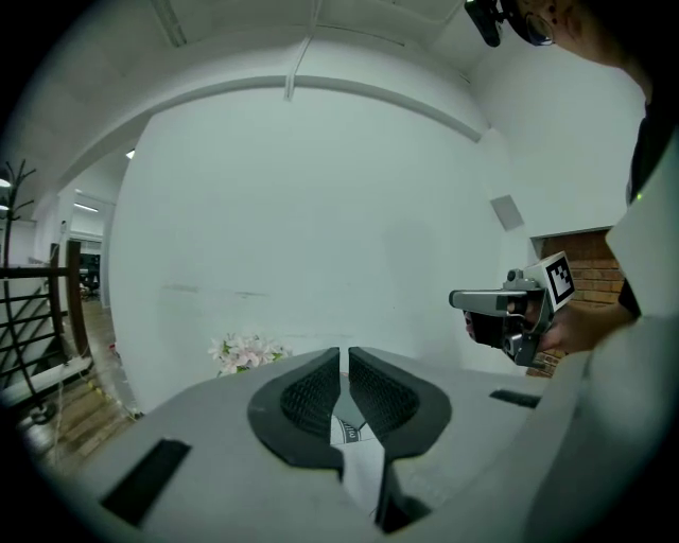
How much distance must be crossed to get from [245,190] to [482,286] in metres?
1.247

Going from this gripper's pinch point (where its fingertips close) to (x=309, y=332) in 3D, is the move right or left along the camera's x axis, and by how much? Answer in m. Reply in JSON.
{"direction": "left", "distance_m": 0.129}

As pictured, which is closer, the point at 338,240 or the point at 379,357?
the point at 379,357

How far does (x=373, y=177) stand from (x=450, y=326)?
2.577 ft

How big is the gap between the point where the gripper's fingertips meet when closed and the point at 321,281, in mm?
491

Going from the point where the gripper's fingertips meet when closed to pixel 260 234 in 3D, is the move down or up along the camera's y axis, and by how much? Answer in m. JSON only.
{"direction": "up", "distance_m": 0.186}

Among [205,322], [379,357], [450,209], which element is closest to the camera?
[379,357]

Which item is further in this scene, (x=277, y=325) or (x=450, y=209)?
(x=450, y=209)

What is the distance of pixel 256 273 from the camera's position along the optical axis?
0.557 metres

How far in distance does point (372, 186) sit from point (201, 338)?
3.149ft

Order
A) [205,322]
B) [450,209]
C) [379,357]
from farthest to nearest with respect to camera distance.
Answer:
[450,209] → [205,322] → [379,357]

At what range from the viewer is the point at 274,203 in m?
0.565

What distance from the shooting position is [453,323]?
2.240 feet

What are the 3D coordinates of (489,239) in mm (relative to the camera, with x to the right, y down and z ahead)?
(874, -182, 735)

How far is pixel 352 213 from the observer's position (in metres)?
0.610

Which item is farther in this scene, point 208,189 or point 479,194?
point 479,194

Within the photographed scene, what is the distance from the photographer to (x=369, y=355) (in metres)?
0.091

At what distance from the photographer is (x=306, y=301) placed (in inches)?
23.00

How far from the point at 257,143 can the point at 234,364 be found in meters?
0.834

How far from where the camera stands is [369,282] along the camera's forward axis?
0.622m

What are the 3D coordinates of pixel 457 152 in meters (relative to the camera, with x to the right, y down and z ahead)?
(0.699, -0.708, 0.703)

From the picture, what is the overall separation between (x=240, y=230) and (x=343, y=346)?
1.982ft

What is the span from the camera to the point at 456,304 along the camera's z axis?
0.189m

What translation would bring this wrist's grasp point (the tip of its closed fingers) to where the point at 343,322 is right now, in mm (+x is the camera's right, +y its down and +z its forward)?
(0, 153, 493)

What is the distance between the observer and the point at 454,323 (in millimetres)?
684

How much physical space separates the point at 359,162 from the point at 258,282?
642mm

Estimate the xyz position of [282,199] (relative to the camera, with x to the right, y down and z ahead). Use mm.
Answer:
(-225, -271, 569)
